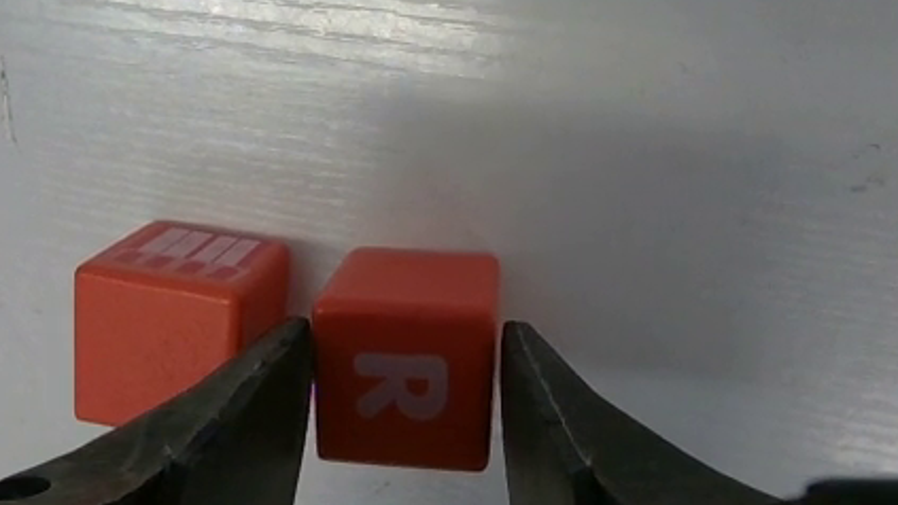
> gripper aperture needed for the red block near <404, 319>?
about 2.9 cm
> i need the depth for the red block near <404, 319>
about 13.6 cm
